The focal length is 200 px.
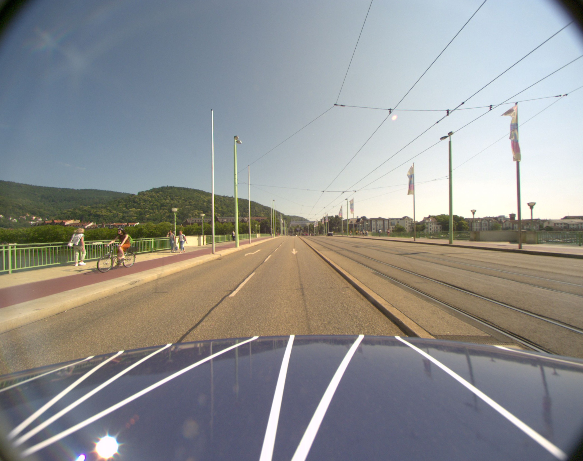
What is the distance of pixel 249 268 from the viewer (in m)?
9.67

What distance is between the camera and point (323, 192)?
19907mm

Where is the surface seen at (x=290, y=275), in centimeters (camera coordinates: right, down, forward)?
(-9, 163, 789)

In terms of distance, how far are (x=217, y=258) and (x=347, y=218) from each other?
49818mm

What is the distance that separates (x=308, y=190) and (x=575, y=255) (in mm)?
17108

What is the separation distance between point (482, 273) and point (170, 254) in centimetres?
1686

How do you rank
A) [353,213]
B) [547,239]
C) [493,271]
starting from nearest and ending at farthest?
[493,271] < [547,239] < [353,213]

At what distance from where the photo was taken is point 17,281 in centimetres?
689

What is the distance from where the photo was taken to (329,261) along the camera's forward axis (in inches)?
411

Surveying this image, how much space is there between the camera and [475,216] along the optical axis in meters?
22.5

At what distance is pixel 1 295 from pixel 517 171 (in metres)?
25.0

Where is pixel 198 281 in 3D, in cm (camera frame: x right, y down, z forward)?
(-343, 176, 745)

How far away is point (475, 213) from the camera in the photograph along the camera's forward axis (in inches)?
885

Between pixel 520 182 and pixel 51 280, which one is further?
pixel 520 182

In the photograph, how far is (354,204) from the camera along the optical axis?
52.4m

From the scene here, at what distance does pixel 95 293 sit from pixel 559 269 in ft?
53.4

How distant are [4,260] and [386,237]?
4239 cm

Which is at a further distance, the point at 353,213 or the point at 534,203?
the point at 353,213

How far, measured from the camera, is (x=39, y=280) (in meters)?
6.95

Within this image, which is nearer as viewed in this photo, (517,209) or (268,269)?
(268,269)

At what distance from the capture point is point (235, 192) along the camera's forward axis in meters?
19.9

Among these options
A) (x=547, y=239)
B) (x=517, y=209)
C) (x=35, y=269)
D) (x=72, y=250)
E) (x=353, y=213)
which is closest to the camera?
(x=35, y=269)

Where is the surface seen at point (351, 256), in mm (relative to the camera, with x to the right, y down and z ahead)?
(3571, 1427, 12355)
